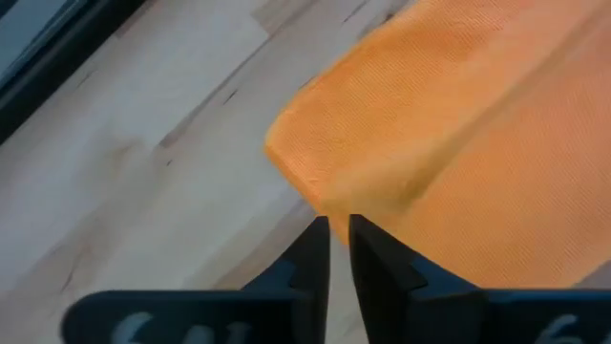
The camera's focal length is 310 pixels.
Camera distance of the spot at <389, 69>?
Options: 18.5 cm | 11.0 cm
18.5 cm
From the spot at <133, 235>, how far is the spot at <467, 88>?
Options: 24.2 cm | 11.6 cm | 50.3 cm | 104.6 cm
24.2 cm
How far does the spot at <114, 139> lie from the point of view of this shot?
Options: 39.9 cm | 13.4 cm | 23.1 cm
23.1 cm
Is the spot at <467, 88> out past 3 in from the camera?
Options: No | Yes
Yes
